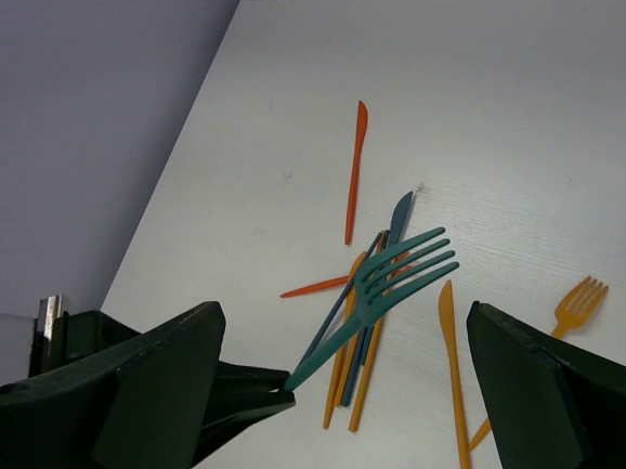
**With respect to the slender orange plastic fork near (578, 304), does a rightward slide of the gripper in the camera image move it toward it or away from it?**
toward it

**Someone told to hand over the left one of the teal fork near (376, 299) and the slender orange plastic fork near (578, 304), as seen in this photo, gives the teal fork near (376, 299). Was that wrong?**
no

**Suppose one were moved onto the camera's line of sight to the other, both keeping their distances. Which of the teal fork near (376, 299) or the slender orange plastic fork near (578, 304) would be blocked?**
the slender orange plastic fork

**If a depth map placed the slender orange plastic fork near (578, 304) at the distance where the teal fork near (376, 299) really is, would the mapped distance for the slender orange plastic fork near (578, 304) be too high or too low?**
too low

